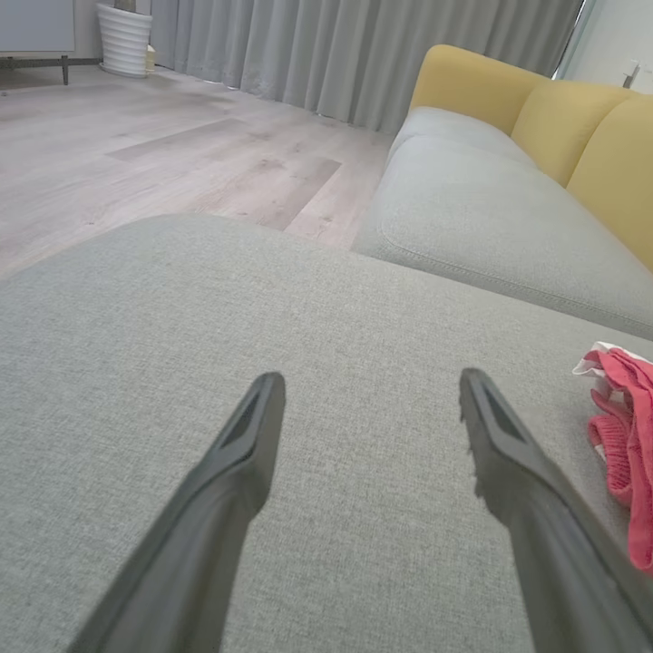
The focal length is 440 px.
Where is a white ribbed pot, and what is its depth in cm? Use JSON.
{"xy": [125, 25], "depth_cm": 266.4}
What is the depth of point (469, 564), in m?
0.206
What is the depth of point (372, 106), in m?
3.500
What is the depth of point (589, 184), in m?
1.359
